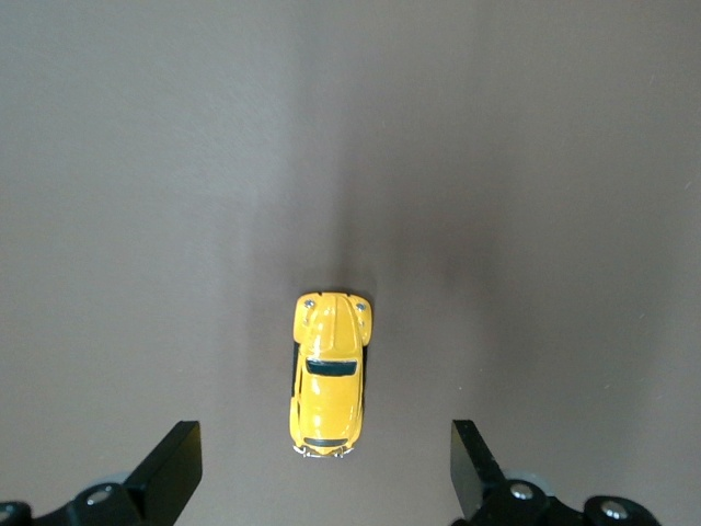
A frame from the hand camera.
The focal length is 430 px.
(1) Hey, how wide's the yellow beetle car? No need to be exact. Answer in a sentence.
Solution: The yellow beetle car is approximately 42 millimeters in width.
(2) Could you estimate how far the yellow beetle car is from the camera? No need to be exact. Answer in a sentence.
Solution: The picture puts the yellow beetle car at a depth of 246 millimeters.
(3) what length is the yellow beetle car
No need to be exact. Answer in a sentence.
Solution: The overall length of the yellow beetle car works out to 101 millimeters.
